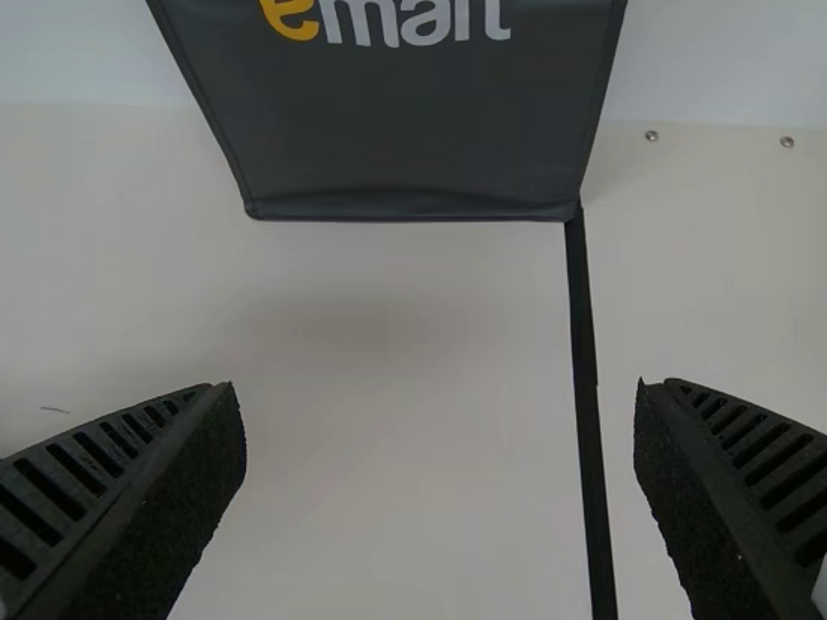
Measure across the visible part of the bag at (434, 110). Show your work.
Physical size ≈ 28.9 cm
Edges: (203, 110), (599, 110)
Size in the image = 599 - 203 = 396 px
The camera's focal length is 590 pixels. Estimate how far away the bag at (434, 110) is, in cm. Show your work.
Depth = focal length · physical size / size in the image = 590 · 28.9 / 396 = 43.1 cm
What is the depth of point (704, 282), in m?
0.52
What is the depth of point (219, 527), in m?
0.41
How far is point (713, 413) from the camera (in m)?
0.10
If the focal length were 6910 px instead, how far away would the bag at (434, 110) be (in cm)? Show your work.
Depth = focal length · physical size / size in the image = 6910 · 28.9 / 396 = 504.3 cm
